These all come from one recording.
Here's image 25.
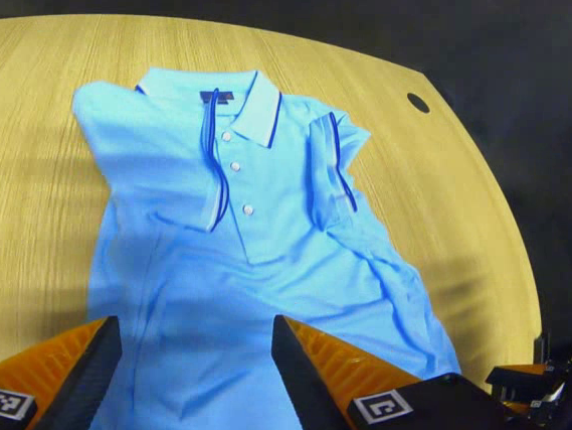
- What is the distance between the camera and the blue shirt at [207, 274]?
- I'd estimate 0.237 meters.
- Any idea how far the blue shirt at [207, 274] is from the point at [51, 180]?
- 0.162 meters or so.
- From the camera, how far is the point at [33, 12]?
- I'd estimate 0.283 meters.
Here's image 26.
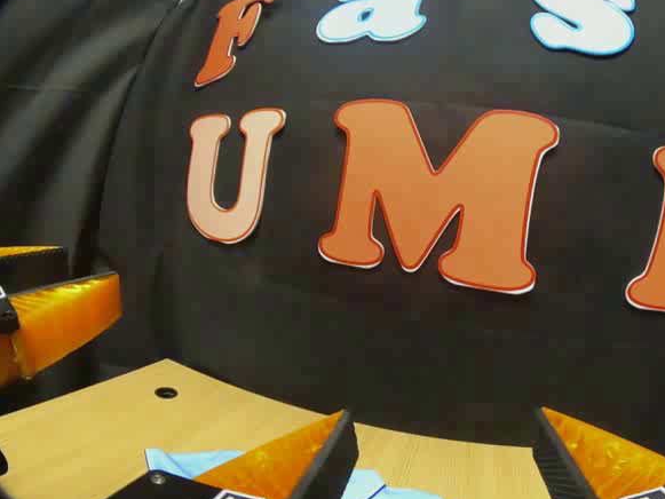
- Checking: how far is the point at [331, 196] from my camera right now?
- 0.603 meters.
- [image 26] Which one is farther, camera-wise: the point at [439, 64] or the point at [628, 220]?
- The point at [439, 64] is further away.
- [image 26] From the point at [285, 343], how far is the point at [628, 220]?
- I get 0.633 meters.
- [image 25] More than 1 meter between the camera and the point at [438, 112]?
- No
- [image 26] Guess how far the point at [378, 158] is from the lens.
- The depth is 0.562 meters.
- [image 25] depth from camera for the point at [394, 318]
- It's 0.288 meters away.
